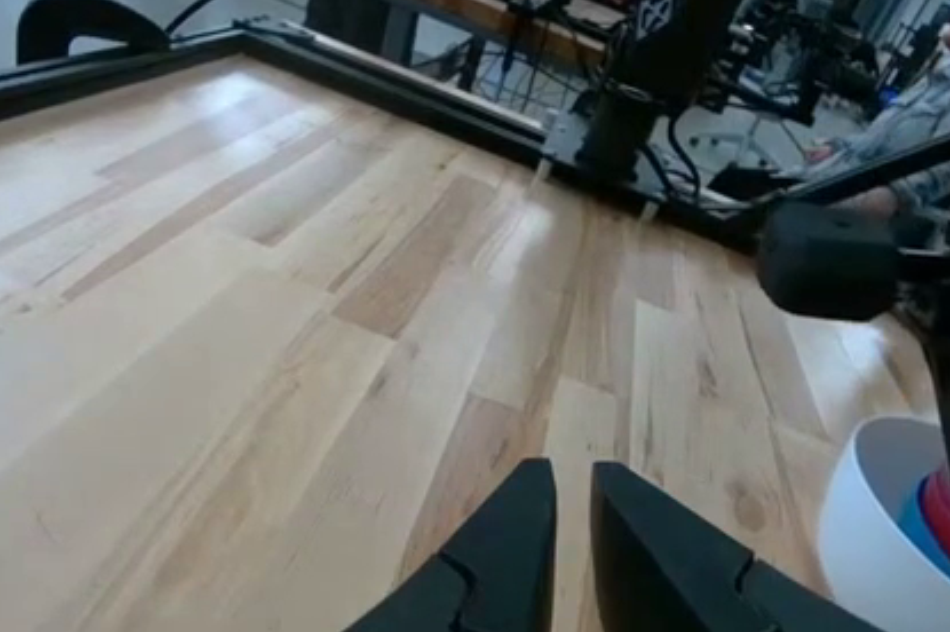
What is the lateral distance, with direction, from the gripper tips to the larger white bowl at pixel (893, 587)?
Right 5.5 inches
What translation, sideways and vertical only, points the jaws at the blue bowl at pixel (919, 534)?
Right 6.4 inches, down 4.5 inches
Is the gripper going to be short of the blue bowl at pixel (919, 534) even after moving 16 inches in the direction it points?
Nope
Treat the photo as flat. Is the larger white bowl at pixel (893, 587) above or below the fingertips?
Below
